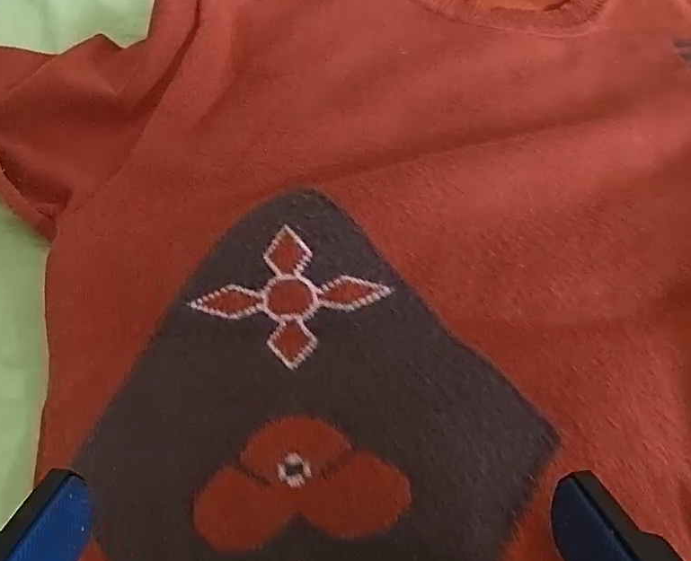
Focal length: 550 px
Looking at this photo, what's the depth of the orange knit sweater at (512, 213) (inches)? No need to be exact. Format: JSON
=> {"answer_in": 9}
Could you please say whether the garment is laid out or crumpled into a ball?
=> The garment is laid out mostly flat, with a few wrinkles.
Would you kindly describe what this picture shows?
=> A reddish-orange knit sweater with a dark grey panel and flower-like designs lies on a light green surface, with two blue and black gripper fingers at the bottom corners.
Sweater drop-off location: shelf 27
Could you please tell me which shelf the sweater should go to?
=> The sweater should go to shelf 27.
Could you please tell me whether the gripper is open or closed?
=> The gripper is open, with its two fingers spread far apart.
